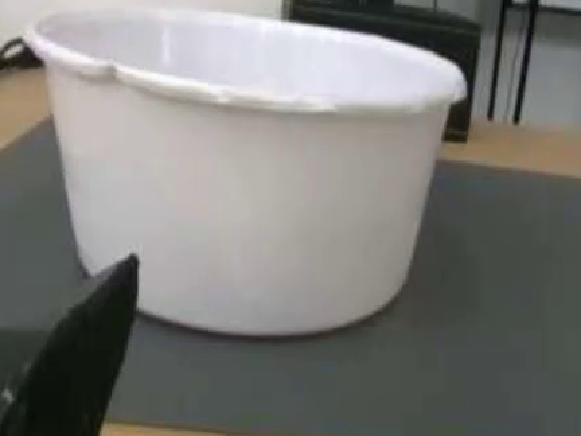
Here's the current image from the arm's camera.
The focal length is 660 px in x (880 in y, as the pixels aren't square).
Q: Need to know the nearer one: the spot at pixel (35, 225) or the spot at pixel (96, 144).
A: The spot at pixel (96, 144)
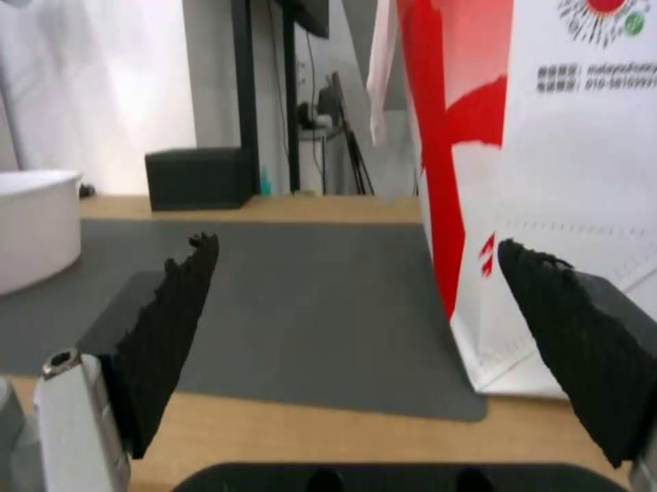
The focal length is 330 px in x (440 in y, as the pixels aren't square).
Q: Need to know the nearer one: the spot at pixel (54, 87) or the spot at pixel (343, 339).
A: The spot at pixel (343, 339)
